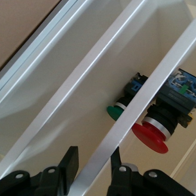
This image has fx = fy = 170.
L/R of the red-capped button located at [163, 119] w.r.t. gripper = Right
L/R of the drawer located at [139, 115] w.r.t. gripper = Right
